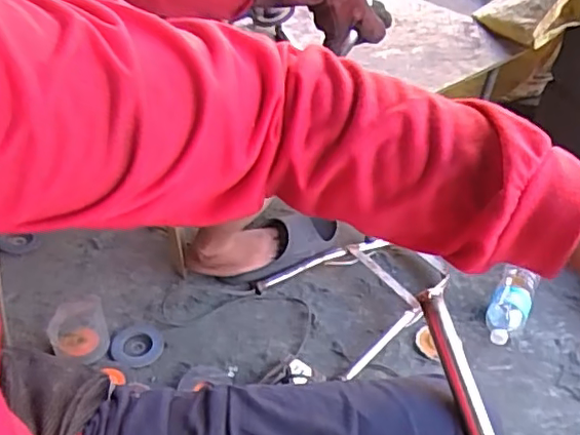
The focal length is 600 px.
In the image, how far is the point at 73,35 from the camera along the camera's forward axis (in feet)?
0.804

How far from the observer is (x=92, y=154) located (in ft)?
0.826

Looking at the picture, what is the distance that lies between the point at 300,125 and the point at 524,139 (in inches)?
4.39

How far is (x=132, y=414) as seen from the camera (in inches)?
18.87

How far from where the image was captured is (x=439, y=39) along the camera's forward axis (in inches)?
55.39

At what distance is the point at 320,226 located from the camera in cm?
139.6

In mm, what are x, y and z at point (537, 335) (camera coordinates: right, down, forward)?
(519, 249, 1248)

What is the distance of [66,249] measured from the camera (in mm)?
1403

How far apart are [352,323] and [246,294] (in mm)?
234

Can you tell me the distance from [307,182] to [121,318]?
1.001 metres

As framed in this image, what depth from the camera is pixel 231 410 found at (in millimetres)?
487

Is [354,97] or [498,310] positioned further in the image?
[498,310]

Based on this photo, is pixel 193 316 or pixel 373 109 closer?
pixel 373 109

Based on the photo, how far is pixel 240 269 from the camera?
4.205 feet

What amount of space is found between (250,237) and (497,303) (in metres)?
0.542

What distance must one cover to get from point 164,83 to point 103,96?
1.34 inches

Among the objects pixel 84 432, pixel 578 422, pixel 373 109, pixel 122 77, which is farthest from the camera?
pixel 578 422

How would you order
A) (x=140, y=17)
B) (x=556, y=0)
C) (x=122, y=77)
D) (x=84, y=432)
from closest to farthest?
(x=122, y=77)
(x=140, y=17)
(x=84, y=432)
(x=556, y=0)

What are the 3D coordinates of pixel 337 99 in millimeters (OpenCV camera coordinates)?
(25, -63, 318)

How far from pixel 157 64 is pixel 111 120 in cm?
4.0

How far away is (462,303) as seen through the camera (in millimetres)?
1367

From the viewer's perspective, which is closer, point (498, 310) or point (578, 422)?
point (578, 422)

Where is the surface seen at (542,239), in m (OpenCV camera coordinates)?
(0.119, 0.010, 0.280)
